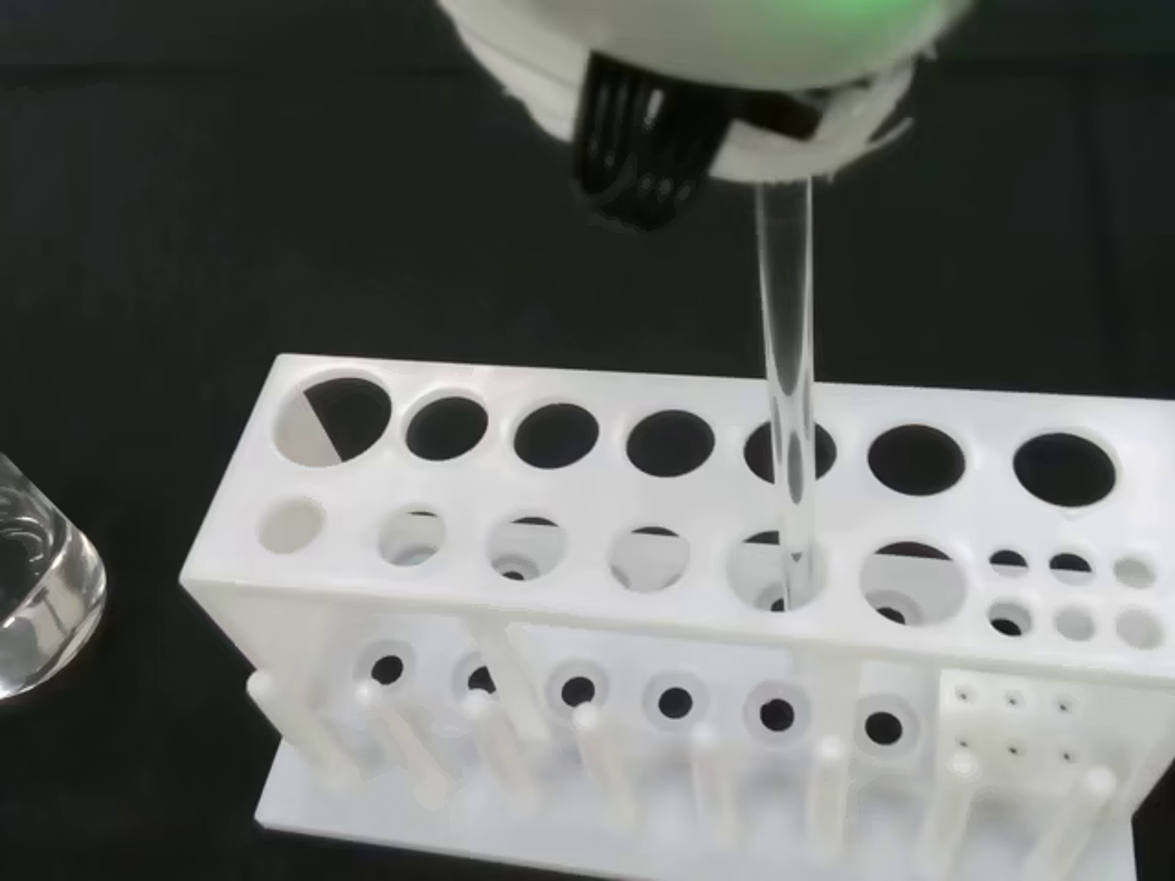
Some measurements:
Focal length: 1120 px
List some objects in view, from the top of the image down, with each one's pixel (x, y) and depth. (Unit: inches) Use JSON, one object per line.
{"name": "glass beaker", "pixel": [52, 577], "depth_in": 13.8}
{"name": "white test tube rack", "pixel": [520, 615], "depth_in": 10.0}

